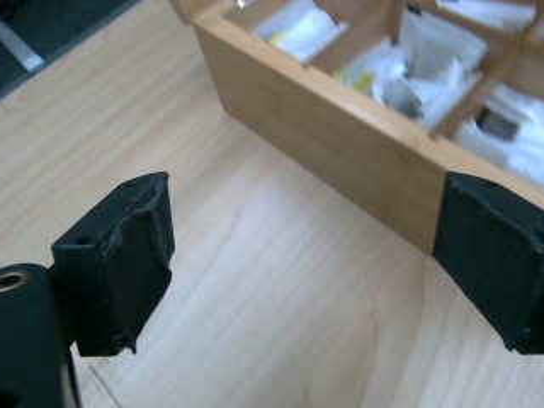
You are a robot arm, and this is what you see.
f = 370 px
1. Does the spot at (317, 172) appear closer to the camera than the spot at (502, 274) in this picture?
no
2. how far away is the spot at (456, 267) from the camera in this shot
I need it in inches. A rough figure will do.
3 in
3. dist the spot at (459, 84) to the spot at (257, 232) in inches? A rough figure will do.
5 in
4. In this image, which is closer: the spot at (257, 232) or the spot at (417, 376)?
the spot at (417, 376)
